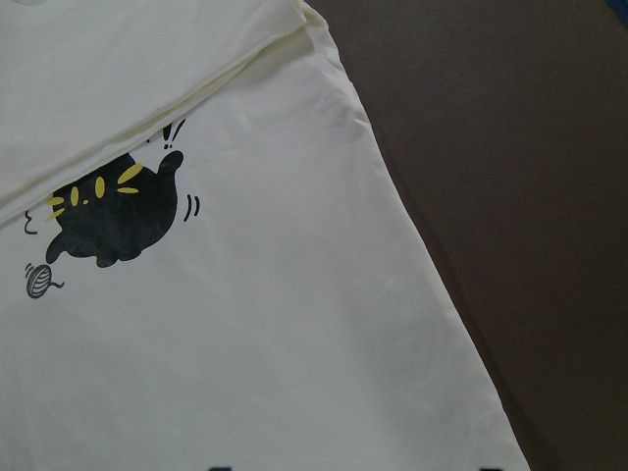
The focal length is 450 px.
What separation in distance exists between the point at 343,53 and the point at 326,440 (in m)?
0.279

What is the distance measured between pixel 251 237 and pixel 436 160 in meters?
0.144

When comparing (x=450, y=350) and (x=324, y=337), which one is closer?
(x=450, y=350)

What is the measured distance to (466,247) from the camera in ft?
0.955

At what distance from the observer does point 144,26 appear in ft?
1.401

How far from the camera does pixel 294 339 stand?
31.6cm

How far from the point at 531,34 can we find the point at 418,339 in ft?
0.712

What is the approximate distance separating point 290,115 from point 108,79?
7.86 inches

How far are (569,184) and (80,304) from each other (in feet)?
1.251

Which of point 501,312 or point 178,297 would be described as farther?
point 178,297

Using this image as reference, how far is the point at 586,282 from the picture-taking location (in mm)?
265

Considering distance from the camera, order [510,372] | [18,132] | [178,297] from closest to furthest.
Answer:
1. [510,372]
2. [178,297]
3. [18,132]

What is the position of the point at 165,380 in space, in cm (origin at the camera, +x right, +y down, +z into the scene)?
(-11.3, 11.0, 34.3)

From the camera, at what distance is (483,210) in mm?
293

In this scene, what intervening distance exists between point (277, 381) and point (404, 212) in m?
0.146

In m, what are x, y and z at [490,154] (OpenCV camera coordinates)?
(0.115, -0.052, 0.299)

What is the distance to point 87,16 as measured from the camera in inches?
18.09

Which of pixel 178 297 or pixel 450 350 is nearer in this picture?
pixel 450 350

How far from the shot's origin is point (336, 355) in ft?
0.998

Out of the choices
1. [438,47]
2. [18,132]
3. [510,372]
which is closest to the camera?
[510,372]

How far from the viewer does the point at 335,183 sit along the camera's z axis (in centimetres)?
32.9

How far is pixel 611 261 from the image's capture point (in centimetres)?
26.2

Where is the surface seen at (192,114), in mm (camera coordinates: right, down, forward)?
(-104, -101, 384)
